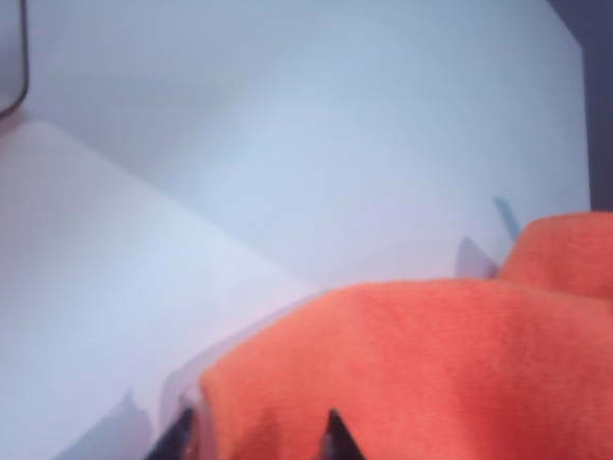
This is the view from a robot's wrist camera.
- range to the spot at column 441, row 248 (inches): 9.9
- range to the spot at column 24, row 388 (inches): 4.3
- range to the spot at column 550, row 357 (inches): 5.9
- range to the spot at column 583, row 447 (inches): 5.3
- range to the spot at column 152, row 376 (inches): 5.1
